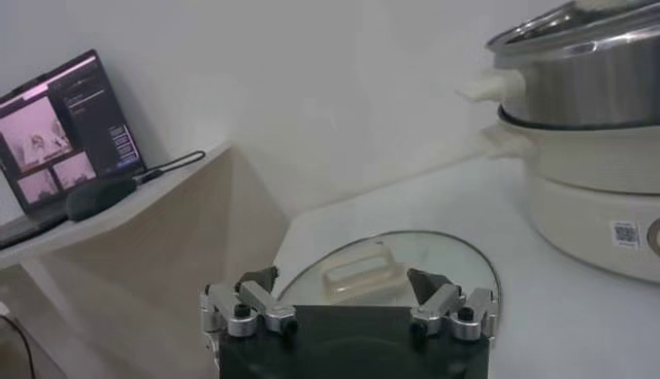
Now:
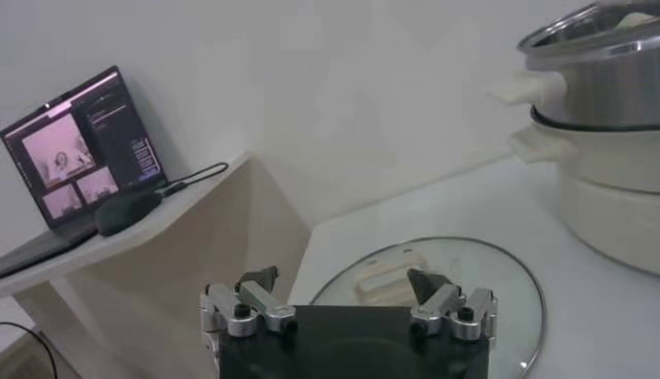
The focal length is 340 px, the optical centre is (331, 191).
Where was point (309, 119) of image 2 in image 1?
[290, 111]
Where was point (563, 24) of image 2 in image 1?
[531, 25]
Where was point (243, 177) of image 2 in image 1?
[224, 166]
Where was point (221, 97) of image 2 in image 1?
[202, 85]
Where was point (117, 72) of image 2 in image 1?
[95, 56]
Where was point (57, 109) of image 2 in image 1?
[32, 92]
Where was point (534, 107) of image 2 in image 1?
[501, 106]
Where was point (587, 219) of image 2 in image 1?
[546, 216]
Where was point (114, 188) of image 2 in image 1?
[92, 174]
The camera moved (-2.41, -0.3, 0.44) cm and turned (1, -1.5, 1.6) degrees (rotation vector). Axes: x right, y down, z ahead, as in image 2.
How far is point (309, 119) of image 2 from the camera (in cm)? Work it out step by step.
In image 1: (290, 111)
Lens distortion: small
Corrected for the turn = (290, 111) rotated by (-1, 1.5, -1.6) degrees = (297, 119)
Parallax in x = 297 - 309 = -12 px
Pixels from centre = 297 - 331 = -34 px
Depth = (focal length · move right - pixels from centre · move ahead) / parallax = (340 · (-2.41) - (-34) · 0.44) / (-12) = (-819.4 - (-14.96)) / (-12) = -804.44 / (-12) = 67.0 cm
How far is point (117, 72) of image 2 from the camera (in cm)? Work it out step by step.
In image 1: (95, 56)
Lens distortion: small
Corrected for the turn = (95, 56) rotated by (-1, 1.5, -1.6) degrees = (106, 71)
Parallax in x = 106 - 117 = -11 px
Pixels from centre = 106 - 331 = -225 px
Depth = (focal length · move right - pixels from centre · move ahead) / parallax = (340 · (-2.41) - (-225) · 0.44) / (-11) = (-819.4 - (-99)) / (-11) = -720.4 / (-11) = 65.5 cm
